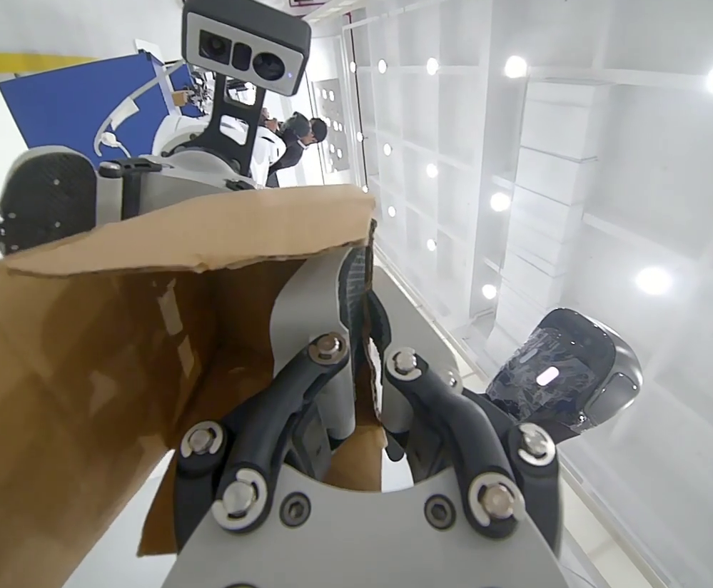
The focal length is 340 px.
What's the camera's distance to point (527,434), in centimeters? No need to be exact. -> 8 cm
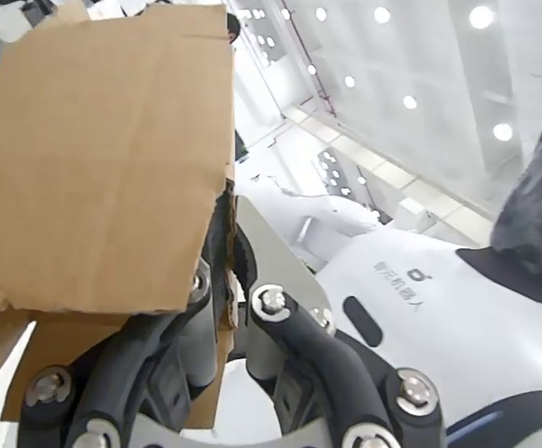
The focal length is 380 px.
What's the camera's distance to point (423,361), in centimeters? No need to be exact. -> 38 cm
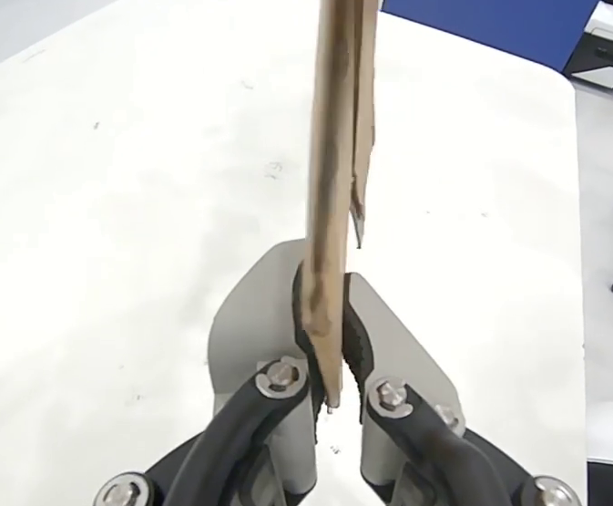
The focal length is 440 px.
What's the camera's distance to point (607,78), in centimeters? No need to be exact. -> 220 cm
